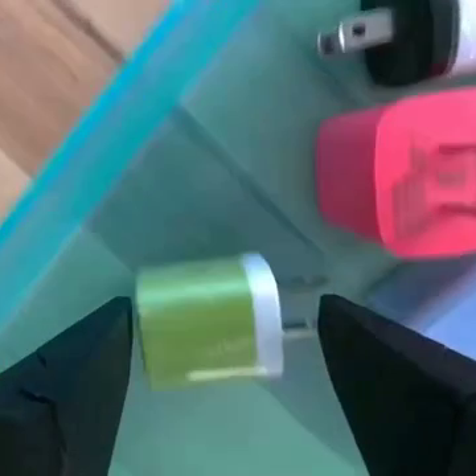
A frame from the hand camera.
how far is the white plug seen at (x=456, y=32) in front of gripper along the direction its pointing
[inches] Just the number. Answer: 0.3
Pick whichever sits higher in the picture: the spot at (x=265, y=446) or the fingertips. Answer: The fingertips
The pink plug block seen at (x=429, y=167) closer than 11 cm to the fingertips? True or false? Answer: True
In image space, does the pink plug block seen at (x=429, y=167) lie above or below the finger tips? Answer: Above
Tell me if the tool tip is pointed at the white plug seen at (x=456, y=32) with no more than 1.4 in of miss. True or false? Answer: False
